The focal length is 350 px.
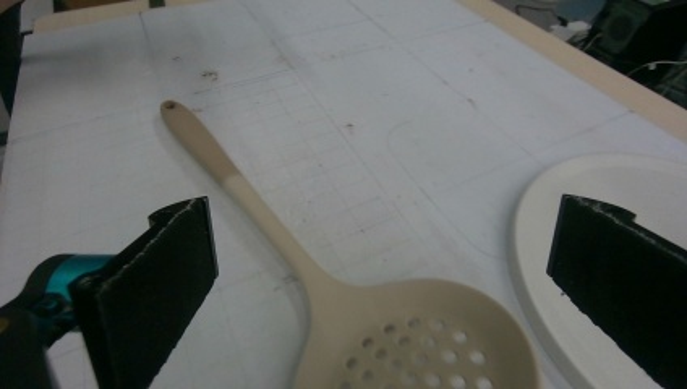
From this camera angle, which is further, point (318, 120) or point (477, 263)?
point (318, 120)

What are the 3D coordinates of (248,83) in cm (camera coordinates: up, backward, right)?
(10.7, -34.0, -9.1)

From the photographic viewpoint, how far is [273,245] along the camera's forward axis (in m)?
0.224

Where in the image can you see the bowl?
[622,214]

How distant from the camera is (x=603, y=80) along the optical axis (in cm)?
36.5

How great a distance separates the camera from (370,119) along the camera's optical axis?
1.008ft

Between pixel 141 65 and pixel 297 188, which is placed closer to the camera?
pixel 297 188

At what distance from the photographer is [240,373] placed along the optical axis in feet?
0.577

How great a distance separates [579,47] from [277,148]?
1631 millimetres

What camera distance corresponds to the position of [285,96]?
328 millimetres

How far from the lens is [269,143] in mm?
286

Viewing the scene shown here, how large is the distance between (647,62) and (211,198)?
1732 mm

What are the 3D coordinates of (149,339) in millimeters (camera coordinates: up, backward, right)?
(-25, -61, -33)

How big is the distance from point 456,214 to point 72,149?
0.985 ft

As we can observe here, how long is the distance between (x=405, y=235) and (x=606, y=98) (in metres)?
0.263

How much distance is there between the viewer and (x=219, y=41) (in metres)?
0.393

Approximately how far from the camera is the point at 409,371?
0.557ft

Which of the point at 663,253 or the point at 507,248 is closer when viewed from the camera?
the point at 663,253
